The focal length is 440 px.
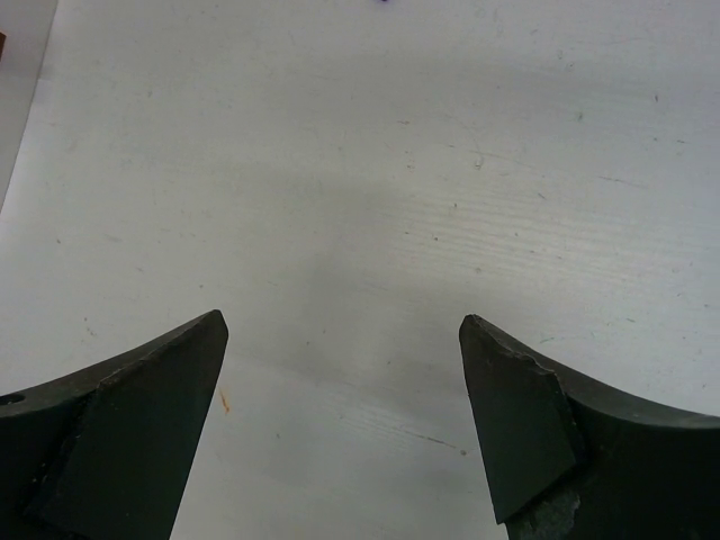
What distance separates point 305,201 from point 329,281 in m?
0.042

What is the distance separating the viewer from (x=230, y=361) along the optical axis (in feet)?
0.747

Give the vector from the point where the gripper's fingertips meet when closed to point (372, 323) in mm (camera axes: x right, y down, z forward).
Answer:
(12, 6, 62)

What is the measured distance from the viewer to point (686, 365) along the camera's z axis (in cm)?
18.1

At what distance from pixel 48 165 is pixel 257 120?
0.133 metres

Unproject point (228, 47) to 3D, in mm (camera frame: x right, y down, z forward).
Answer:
(-69, -120, 230)

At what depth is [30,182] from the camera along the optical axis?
257 mm

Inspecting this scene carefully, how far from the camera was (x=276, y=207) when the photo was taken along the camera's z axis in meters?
0.223

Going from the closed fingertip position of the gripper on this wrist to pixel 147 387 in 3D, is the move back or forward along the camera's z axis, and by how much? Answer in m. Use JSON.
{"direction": "back", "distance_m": 0.053}

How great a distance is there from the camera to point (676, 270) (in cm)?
18.3

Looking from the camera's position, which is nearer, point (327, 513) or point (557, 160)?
point (557, 160)

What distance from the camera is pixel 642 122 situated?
0.186m

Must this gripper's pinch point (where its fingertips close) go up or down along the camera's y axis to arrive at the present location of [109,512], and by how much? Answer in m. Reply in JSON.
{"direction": "down", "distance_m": 0.028}

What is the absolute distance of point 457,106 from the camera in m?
0.204

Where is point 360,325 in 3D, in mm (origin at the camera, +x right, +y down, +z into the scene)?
(0, 24, 212)

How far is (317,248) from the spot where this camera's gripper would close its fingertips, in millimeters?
76

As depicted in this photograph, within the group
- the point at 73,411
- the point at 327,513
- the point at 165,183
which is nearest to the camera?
the point at 73,411

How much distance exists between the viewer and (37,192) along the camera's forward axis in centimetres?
25.6

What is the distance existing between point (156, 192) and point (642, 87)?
0.240 m

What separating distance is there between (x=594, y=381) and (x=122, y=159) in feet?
0.829

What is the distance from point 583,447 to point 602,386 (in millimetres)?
23

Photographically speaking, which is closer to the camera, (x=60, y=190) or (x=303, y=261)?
(x=303, y=261)

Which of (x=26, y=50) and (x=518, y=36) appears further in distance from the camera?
(x=26, y=50)

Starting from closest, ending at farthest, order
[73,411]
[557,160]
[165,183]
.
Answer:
[73,411], [557,160], [165,183]

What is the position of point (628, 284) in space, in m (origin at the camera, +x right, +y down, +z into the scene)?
(0.115, 0.003, 0.187)

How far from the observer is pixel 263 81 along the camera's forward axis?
225mm

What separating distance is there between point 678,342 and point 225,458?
0.717 ft
